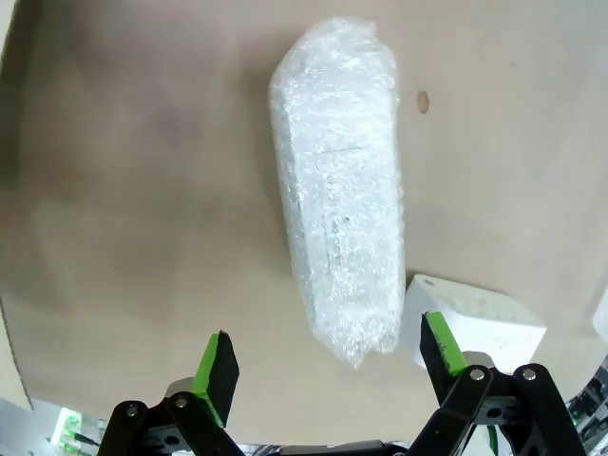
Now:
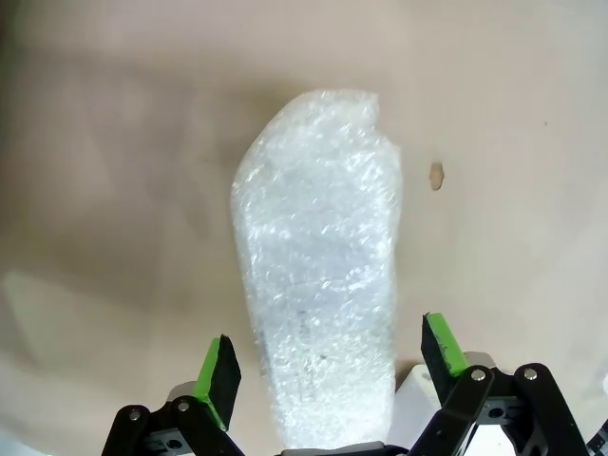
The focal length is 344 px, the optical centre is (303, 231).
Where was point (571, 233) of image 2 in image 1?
[547, 160]
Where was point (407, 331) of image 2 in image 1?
[408, 242]
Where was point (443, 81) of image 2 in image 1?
[423, 25]
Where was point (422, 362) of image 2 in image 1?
[424, 275]
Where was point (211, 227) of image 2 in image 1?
[236, 146]
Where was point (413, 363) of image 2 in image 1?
[416, 276]
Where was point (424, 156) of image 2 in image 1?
[411, 85]
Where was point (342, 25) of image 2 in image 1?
out of view
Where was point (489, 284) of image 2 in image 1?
[477, 201]
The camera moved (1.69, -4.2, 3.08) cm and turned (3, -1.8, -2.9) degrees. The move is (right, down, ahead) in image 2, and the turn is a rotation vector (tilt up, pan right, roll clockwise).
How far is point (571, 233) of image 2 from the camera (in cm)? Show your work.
Same point in image 1: (547, 160)
Lens distortion: too large to triangulate
Depth by eye: about 21.9 cm
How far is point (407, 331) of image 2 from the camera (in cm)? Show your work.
Same point in image 1: (408, 242)
Lens distortion: too large to triangulate
Depth by eye: about 22.2 cm
